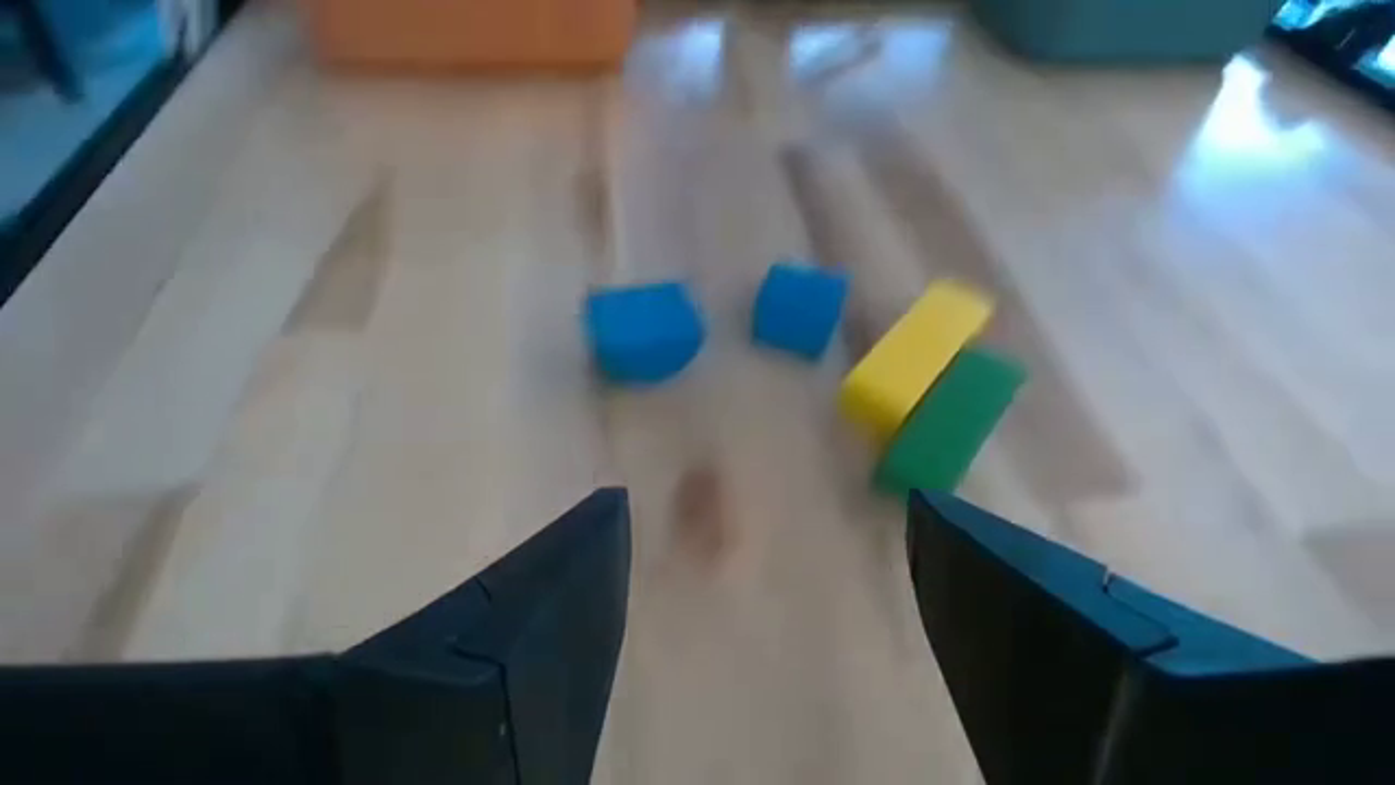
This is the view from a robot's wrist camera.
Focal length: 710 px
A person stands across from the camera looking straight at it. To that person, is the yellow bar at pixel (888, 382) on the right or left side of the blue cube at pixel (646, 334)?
left

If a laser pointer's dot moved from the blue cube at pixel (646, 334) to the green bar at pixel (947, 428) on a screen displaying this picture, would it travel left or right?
right

